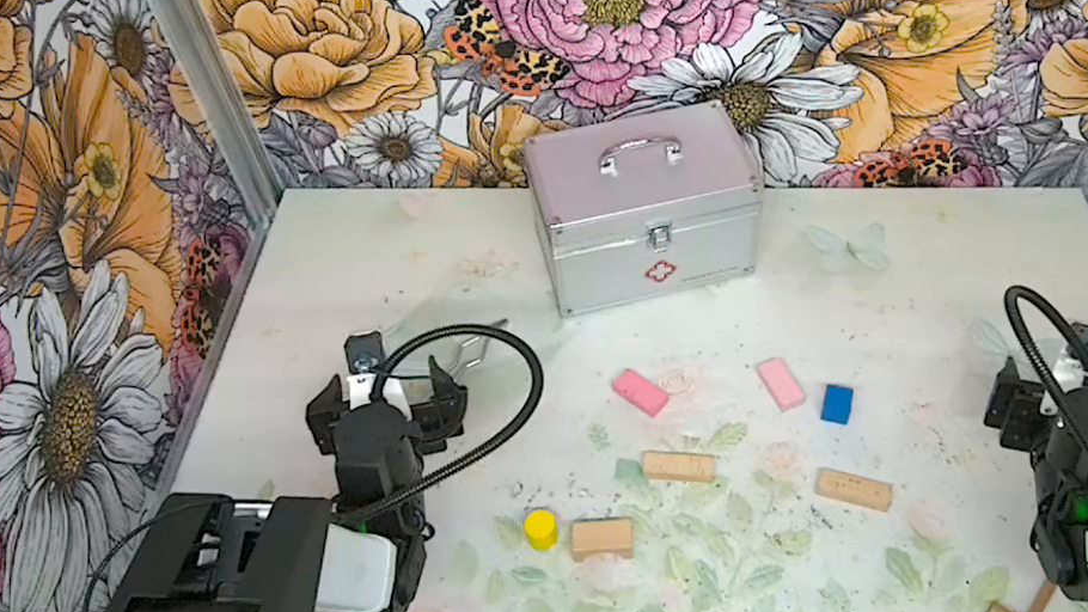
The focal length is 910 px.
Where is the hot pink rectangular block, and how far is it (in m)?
(634, 389), 1.031 m
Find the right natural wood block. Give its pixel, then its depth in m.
(873, 493), 0.947 m
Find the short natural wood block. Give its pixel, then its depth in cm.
(609, 537), 90.2 cm
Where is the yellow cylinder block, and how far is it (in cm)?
(541, 530), 90.5 cm
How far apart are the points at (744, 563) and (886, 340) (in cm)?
34.0
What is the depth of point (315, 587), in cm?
51.8
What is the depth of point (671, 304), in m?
1.122
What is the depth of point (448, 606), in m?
0.878
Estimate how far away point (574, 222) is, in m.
0.990
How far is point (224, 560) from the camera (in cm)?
53.4
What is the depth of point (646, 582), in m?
0.893
